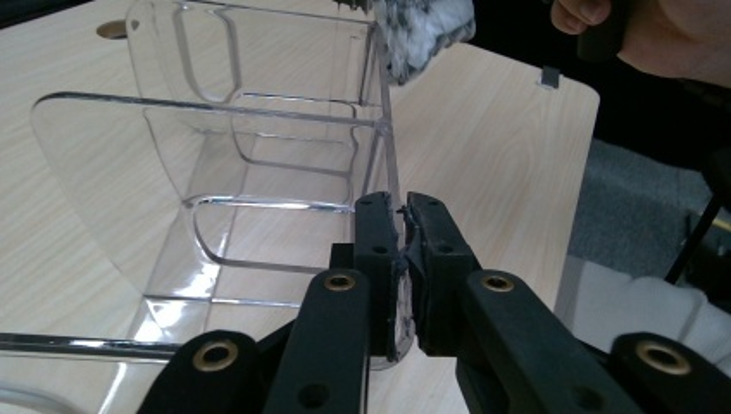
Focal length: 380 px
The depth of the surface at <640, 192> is 1.270 m.
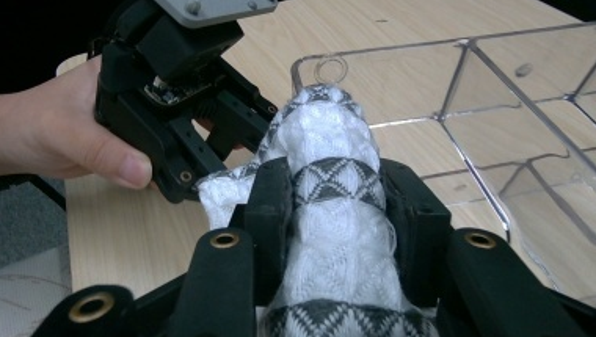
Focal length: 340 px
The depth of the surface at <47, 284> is 0.290 m.
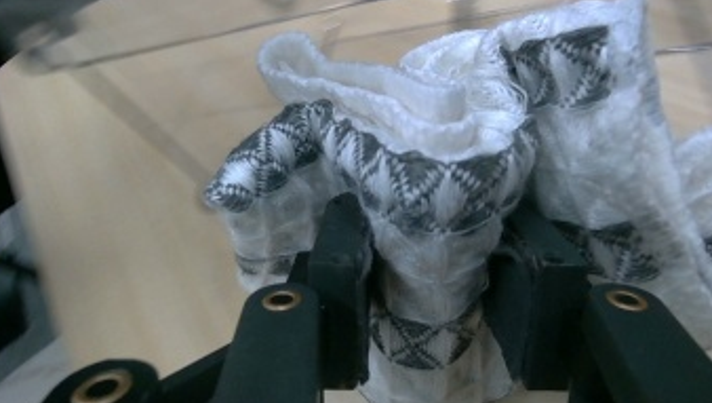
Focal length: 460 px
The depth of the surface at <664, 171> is 0.075 m.
